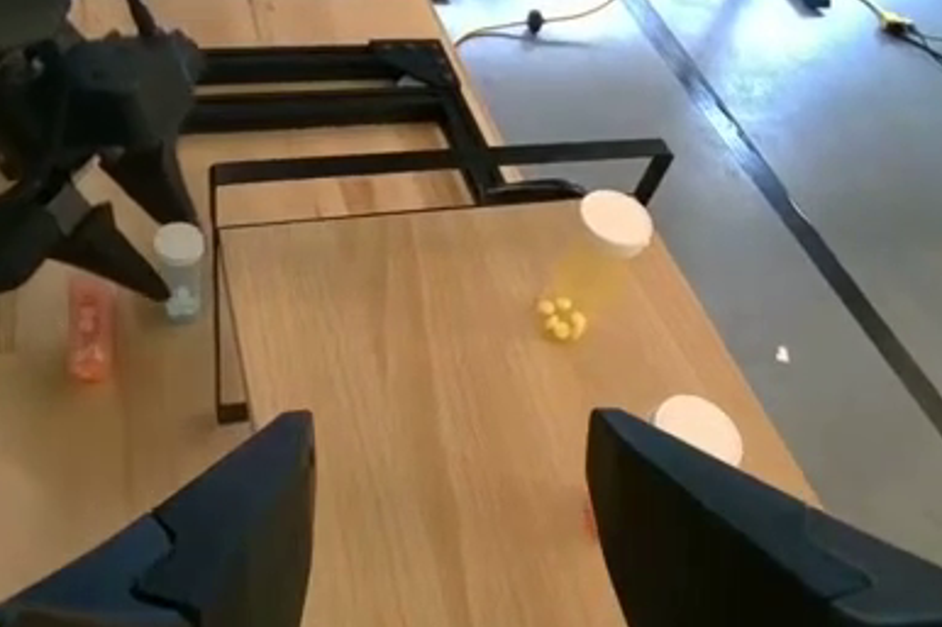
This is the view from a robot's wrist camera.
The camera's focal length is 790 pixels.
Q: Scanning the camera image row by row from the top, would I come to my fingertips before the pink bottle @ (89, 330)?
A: no
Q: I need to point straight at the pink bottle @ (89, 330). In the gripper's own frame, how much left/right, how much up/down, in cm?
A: 17.7 cm left, then 11.1 cm down
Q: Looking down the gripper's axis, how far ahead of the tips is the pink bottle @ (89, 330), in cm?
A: 30.7 cm
